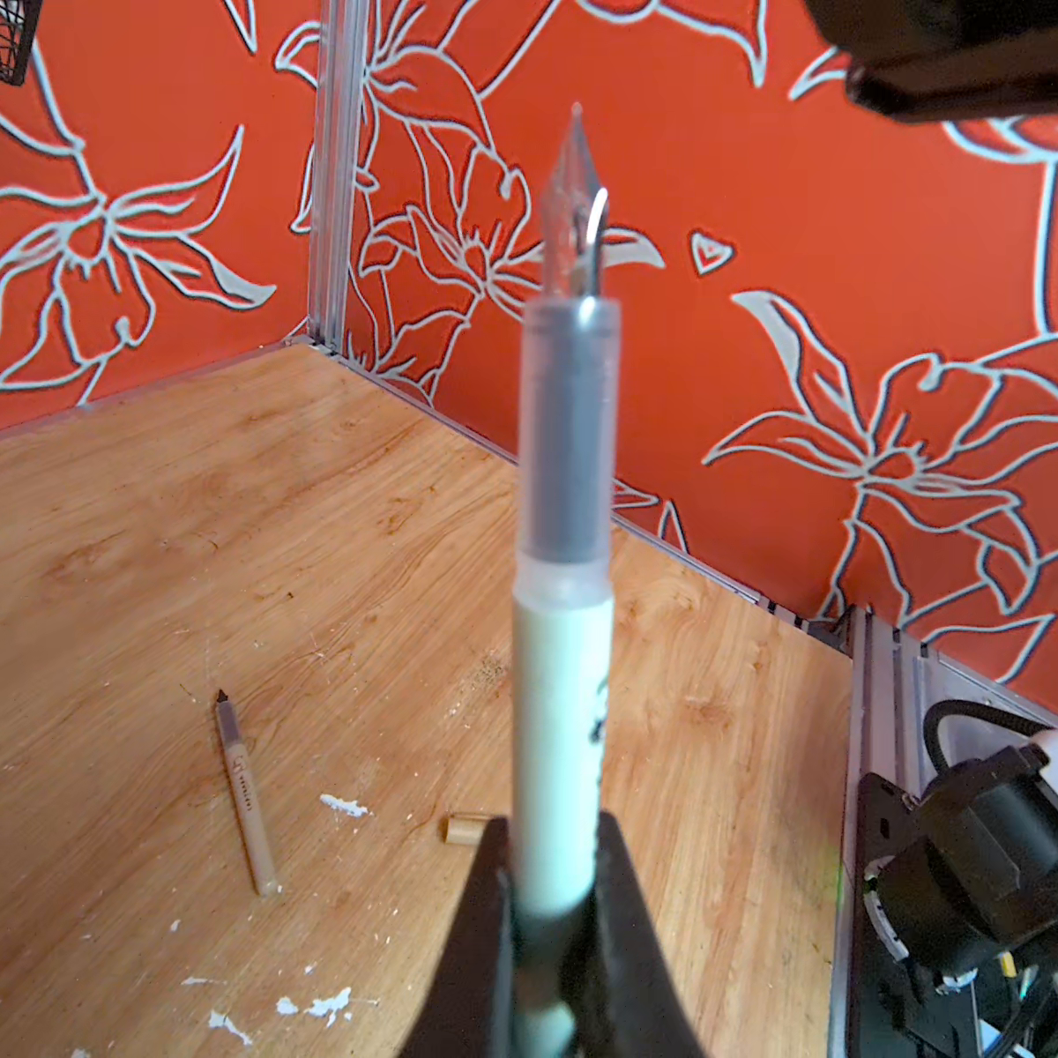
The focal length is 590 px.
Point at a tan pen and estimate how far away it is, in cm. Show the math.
Pixel: (240, 773)
Edge pixels: (221, 692), (269, 895)
Apparent span = sqrt((269 - 221)^2 + (895 - 692)^2) = 209 px
True span: about 11.8 cm
Depth = focal length * true span / apparent span = 590 * 11.8 / 209 = 33.3 cm
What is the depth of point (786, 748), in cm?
47.3
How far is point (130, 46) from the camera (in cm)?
47.7
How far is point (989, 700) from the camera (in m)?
0.590
